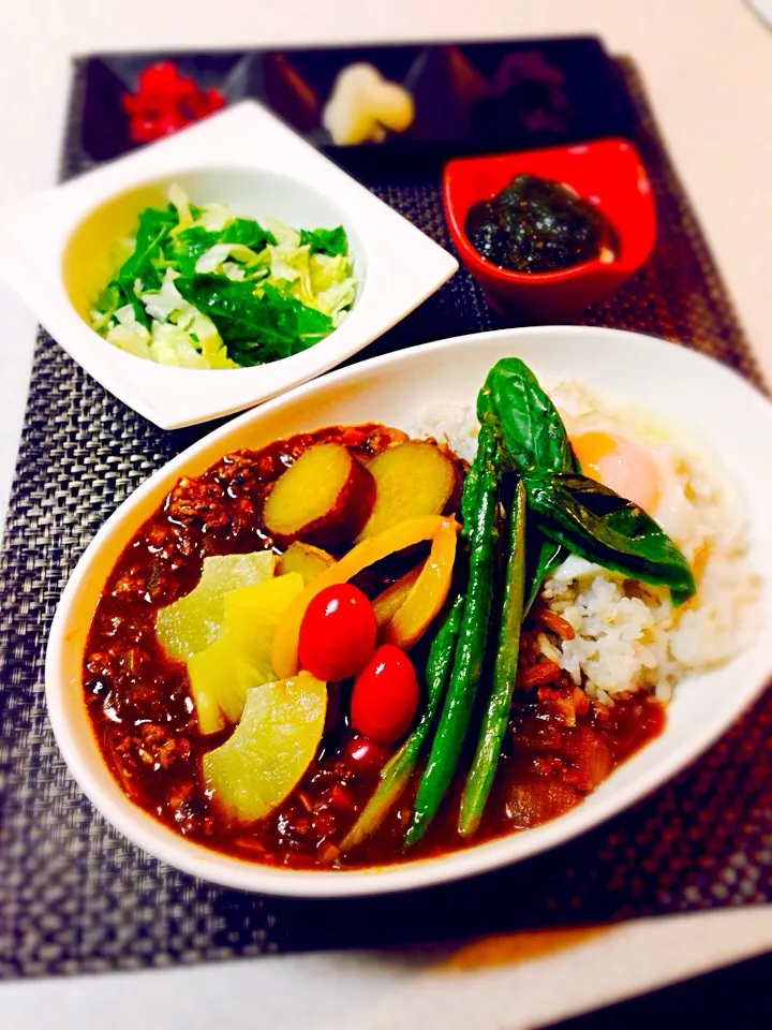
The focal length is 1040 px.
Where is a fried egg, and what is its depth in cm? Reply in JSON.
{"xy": [637, 467], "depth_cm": 32.3}
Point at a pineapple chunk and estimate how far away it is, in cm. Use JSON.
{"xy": [239, 649], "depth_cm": 27.9}
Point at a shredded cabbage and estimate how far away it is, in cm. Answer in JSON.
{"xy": [223, 287], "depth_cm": 36.8}
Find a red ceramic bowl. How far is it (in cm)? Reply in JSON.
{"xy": [591, 182], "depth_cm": 40.4}
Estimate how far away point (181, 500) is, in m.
0.314
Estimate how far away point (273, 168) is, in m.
0.406
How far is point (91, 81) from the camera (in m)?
0.458
